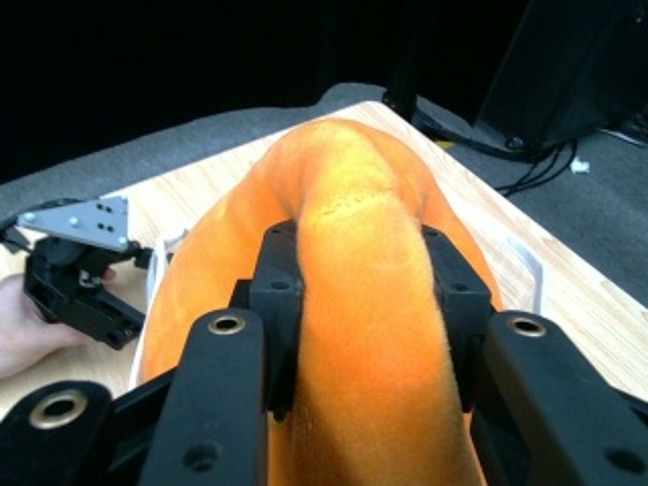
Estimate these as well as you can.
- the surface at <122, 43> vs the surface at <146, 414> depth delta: 37.5 inches
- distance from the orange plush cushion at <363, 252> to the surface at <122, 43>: 45.6 inches
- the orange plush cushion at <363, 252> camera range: 3.1 inches
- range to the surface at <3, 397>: 14.3 inches
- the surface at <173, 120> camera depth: 49.7 inches
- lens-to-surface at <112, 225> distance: 12.9 inches
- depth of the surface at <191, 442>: 2.0 inches
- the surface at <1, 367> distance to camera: 13.4 inches
